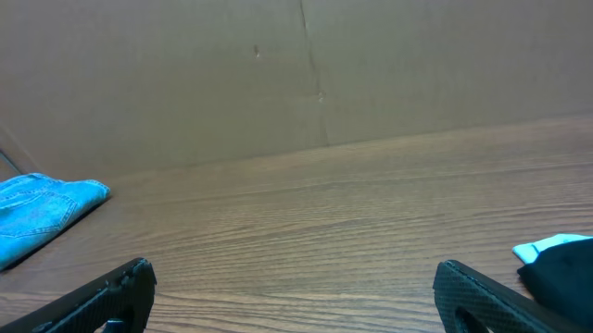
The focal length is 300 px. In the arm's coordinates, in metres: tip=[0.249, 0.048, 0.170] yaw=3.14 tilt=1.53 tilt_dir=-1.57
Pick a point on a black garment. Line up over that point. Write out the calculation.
Black garment: at (557, 277)
Where the gripper would land: below the picture
Offset right in the picture ~ 0.179 m
Offset up in the picture ~ 0.102 m
Picture right, in the arm's axes = (cos(yaw), sin(yaw)) = (cos(3.14), sin(3.14)) = (-1.000, 0.002)
Picture up, in the arm's axes = (-sin(yaw), cos(yaw)) = (-0.002, -1.000)
Move = offset right * picture right + offset up * picture up = 0.179 * (-1.000, 0.002) + 0.102 * (-0.002, -1.000) = (-0.179, -0.102) m
Target = tip + move = (0.249, 0.048) + (-0.179, -0.102) = (0.070, -0.054) m
Length of the move = sqrt((-0.179)**2 + (-0.102)**2) = 0.206 m
Already lined up (within 0.02 m)? 0.206 >= 0.02, so no
